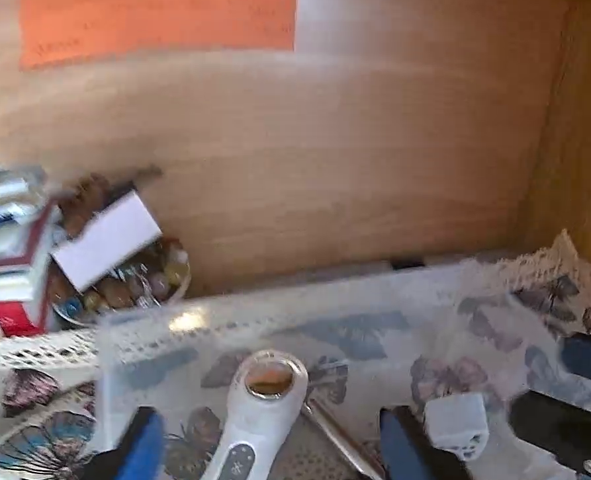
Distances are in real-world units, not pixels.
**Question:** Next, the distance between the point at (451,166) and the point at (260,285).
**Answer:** ~23.3 centimetres

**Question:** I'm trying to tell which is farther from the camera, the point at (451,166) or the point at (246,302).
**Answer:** Looks like the point at (451,166).

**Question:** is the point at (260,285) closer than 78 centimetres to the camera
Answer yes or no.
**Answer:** yes

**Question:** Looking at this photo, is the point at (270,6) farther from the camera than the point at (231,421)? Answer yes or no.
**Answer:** yes

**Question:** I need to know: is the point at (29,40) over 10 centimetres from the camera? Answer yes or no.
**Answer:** yes

